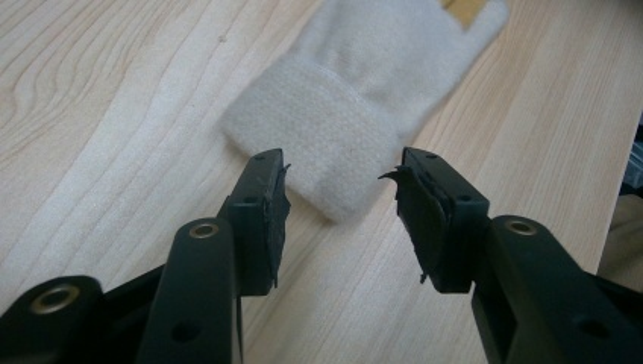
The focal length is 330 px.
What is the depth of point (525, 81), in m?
0.20
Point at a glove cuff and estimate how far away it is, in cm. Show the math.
Pixel: (319, 144)
Opposite edges: (252, 83), (375, 180)
Apparent size = √((375 − 252)² + (180 − 83)²) = 157 px
True size ≈ 7.2 cm
Distance = focal length × true size ÷ apparent size = 330 × 7.2 ÷ 157 = 15.1 cm
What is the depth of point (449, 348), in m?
0.15
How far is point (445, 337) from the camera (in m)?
0.15
